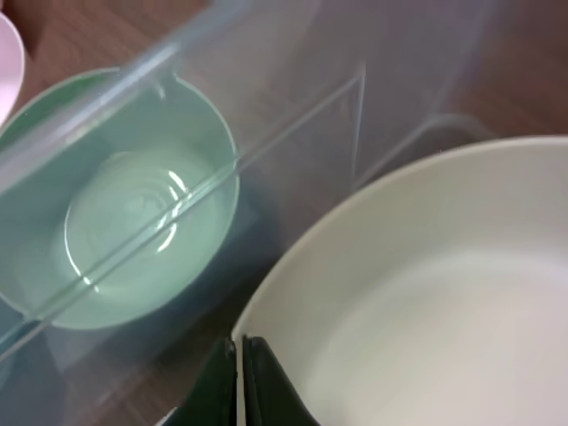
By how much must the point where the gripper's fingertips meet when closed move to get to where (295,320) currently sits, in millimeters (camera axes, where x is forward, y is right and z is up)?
(18, 12, 3)

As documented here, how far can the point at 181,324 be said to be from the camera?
0.181 m

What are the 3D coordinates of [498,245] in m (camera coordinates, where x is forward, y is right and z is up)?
(0.126, 0.067, -0.010)

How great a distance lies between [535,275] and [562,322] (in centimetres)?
1.5

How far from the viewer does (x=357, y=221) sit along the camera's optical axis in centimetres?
11.2

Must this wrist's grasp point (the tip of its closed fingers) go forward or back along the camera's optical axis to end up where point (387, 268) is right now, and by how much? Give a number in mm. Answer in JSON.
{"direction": "forward", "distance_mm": 28}

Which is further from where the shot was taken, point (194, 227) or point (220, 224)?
point (194, 227)

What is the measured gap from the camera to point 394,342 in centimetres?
12.4

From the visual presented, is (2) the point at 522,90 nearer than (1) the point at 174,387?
No

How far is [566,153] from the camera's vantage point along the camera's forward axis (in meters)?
0.116

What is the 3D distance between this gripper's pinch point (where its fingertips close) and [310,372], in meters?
0.032

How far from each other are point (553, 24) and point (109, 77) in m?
0.255

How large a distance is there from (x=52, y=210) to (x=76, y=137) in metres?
0.041

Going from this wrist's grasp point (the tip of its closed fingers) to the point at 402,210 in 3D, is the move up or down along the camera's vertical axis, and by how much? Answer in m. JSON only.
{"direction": "up", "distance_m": 0.035}

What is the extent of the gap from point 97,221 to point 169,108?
7.3 cm

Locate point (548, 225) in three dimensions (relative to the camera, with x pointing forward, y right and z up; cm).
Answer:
(12.3, 8.0, -0.4)

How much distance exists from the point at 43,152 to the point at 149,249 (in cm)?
7.3

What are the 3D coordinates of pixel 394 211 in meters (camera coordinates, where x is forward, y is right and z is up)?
(0.116, 0.032, 0.001)

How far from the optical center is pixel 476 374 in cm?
12.3

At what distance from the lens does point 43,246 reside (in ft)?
0.613

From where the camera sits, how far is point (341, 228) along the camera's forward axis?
0.111 metres

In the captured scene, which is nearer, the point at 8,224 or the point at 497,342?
the point at 497,342

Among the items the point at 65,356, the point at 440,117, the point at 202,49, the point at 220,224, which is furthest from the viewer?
the point at 202,49

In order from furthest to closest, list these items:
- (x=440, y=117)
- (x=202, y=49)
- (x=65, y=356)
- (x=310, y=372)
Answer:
1. (x=202, y=49)
2. (x=440, y=117)
3. (x=65, y=356)
4. (x=310, y=372)

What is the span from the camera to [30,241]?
0.181 m

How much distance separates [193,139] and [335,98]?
0.086 m

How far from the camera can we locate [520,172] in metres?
0.119
